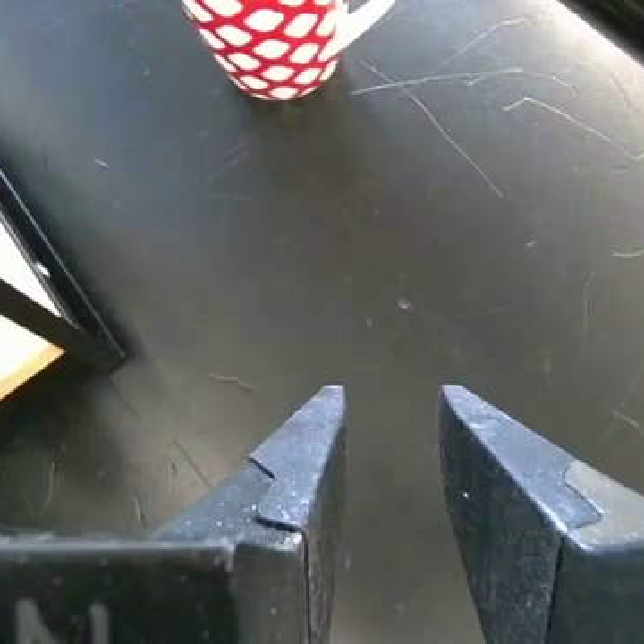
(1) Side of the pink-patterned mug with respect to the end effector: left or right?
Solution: Left
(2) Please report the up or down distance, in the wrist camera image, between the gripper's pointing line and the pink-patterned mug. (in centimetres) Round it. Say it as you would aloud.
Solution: Up eight centimetres
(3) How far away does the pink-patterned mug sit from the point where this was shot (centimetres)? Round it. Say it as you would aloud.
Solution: Twenty-five centimetres
